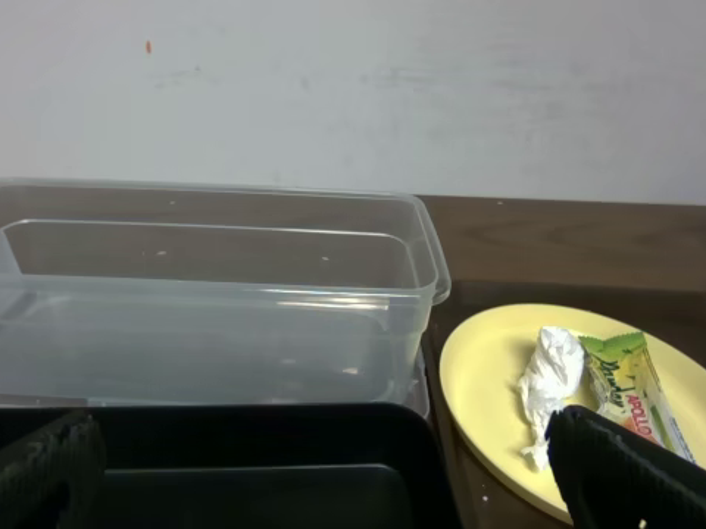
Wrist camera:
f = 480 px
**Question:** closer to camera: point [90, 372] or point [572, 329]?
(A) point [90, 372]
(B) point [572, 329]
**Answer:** A

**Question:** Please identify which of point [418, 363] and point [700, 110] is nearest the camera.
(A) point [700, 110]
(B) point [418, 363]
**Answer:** B

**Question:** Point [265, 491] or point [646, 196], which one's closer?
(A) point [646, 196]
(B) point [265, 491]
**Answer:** B

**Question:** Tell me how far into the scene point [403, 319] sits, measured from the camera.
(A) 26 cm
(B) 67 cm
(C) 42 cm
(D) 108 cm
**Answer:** A

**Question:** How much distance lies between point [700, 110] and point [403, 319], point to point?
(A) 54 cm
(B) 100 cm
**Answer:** A

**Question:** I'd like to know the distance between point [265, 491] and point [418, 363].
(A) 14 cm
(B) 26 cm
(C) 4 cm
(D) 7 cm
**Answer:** A

